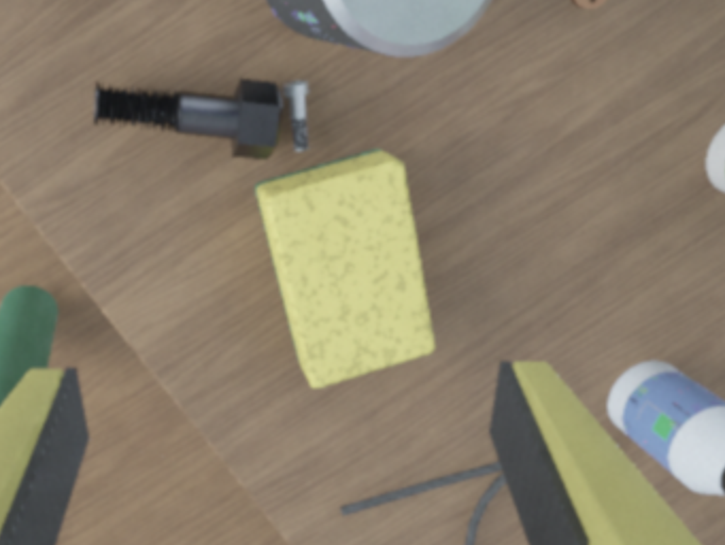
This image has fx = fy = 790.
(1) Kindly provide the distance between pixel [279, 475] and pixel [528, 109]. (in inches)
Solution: ~9.6 in
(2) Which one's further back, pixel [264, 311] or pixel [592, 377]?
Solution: pixel [592, 377]
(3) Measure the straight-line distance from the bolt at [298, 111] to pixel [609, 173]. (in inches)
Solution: ~7.1 in
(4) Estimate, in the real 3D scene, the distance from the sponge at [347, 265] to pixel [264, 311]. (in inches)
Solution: ~2.4 in
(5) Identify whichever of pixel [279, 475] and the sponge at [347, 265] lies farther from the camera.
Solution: pixel [279, 475]
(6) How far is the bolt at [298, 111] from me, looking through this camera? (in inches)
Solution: ~15.2 in
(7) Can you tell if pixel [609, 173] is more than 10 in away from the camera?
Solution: yes
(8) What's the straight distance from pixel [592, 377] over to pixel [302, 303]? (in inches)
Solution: ~8.1 in
